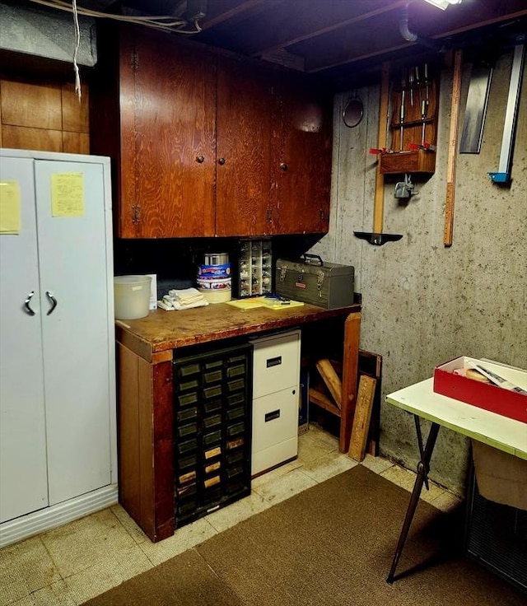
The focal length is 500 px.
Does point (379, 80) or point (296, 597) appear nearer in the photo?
point (296, 597)

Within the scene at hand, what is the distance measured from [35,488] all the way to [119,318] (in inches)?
35.0

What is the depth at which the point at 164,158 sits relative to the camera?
2492 millimetres

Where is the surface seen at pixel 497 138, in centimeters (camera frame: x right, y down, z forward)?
(113, -79, 239)

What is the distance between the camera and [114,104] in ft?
7.70

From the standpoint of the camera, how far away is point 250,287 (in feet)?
10.5

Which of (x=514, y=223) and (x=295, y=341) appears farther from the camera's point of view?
(x=295, y=341)

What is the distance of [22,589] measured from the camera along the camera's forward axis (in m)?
2.02

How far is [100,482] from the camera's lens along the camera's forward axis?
8.27 ft

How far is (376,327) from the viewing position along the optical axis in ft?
10.1

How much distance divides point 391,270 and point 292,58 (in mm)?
1474

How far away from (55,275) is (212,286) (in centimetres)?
100

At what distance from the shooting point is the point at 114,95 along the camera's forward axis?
2.35 meters

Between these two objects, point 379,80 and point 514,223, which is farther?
point 379,80

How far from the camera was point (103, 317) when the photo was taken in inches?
93.8

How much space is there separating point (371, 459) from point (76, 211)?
7.33 feet

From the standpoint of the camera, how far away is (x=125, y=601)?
6.44 ft

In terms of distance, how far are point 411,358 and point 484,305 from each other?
1.80ft

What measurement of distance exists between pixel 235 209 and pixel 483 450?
1.76m

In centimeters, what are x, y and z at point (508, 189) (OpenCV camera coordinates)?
(118, -55, 239)

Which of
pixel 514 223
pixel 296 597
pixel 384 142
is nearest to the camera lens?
pixel 296 597

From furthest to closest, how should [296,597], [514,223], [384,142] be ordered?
[384,142] > [514,223] > [296,597]

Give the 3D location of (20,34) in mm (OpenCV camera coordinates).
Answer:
(-1023, -1134, 2090)
